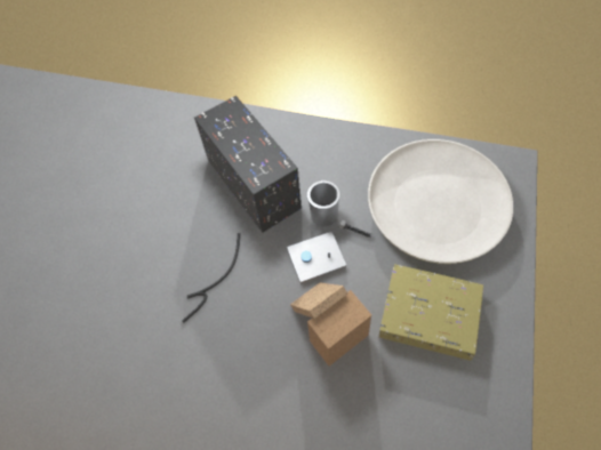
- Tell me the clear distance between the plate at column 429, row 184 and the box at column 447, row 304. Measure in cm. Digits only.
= 2.4
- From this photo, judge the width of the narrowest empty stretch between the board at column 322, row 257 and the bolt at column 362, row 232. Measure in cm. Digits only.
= 1.8
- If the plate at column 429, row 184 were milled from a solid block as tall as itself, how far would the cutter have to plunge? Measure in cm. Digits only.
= 3.4
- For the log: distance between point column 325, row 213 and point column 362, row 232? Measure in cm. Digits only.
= 8.6
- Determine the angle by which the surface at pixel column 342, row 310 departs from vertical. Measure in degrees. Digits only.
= 90
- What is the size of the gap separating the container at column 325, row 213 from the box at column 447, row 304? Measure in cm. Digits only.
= 14.9
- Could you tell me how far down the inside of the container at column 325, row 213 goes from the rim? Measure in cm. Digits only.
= 7.3
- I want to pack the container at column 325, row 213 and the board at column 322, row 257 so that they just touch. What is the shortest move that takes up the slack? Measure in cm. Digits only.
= 2.0
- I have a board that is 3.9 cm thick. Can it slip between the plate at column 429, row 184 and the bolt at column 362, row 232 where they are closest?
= No
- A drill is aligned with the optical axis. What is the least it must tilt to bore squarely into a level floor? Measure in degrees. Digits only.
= 29
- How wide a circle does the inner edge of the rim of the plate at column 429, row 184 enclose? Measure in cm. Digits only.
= 27.2
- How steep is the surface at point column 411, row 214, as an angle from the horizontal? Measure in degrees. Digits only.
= 0
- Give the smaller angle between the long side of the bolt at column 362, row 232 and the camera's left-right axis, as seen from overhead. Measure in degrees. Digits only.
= 26
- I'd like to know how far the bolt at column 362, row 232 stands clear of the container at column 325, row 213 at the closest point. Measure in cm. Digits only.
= 1.2
